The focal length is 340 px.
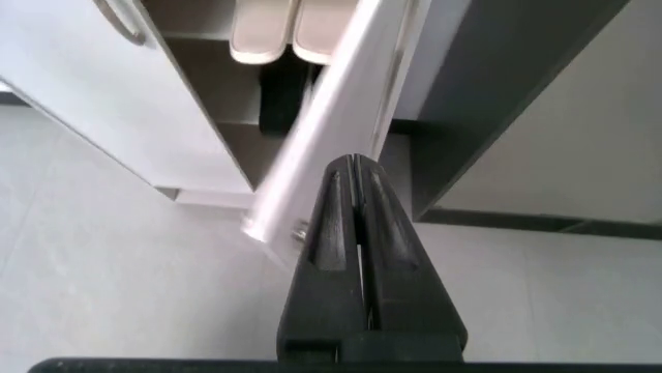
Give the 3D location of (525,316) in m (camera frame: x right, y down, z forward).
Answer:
(0.576, 0.386, 0.971)

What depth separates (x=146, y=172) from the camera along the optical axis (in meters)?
0.810

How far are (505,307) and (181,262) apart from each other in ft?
3.149

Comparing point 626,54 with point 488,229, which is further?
point 488,229

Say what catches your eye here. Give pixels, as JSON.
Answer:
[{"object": "open door", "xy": [321, 135]}]

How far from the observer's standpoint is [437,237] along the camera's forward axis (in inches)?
40.52

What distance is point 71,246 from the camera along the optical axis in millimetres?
1019

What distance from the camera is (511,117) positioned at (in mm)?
452

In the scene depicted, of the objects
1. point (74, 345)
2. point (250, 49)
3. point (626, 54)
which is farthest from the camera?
point (74, 345)

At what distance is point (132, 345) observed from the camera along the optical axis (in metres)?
0.950

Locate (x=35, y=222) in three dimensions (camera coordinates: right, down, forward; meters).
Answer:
(-0.906, 0.120, 1.044)

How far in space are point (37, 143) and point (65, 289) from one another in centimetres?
49.8

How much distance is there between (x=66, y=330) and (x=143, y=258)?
0.285 m

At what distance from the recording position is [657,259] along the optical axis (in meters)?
1.009

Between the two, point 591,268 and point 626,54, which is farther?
point 591,268

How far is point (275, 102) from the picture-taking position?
71.1cm

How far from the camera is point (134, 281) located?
0.991 m

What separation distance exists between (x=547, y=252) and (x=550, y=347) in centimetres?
26.8
